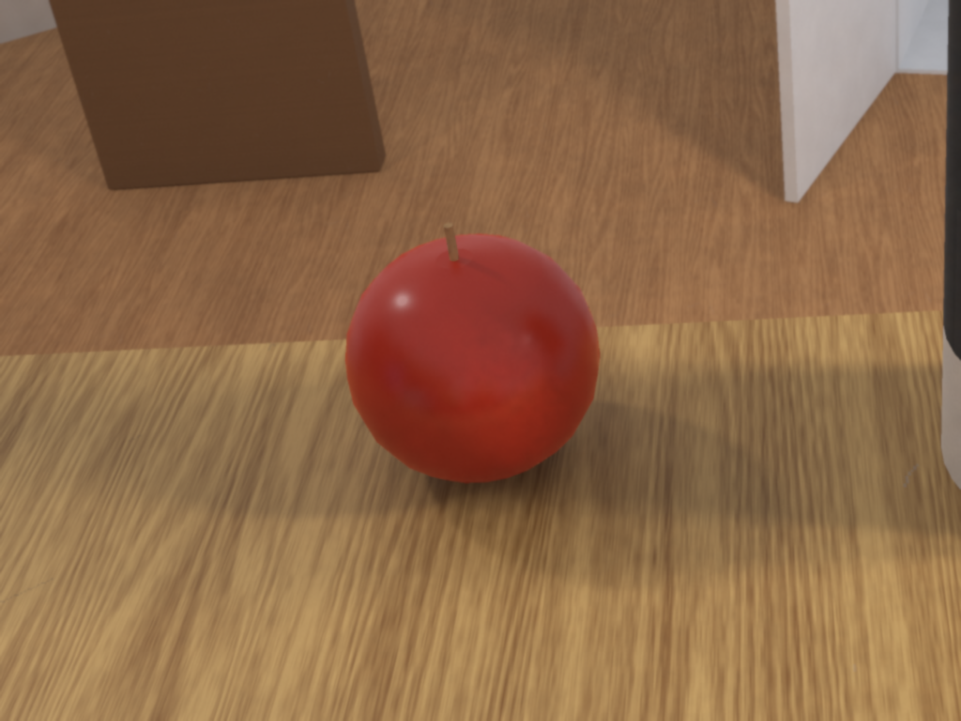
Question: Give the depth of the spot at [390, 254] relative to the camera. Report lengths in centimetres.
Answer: 176.4 cm

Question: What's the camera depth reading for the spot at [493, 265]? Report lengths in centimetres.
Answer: 42.5 cm

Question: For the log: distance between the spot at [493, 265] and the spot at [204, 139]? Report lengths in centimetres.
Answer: 155.2 cm

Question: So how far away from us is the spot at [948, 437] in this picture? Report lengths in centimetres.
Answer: 42.2 cm

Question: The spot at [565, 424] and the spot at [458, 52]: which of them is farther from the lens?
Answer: the spot at [458, 52]

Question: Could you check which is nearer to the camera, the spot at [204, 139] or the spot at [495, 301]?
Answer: the spot at [495, 301]

